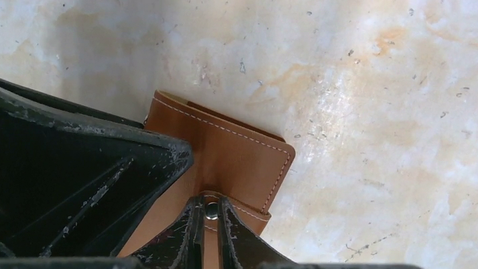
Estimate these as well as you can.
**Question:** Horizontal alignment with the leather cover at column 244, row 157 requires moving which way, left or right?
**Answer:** right

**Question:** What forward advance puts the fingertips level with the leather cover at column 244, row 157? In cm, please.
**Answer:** 2.0

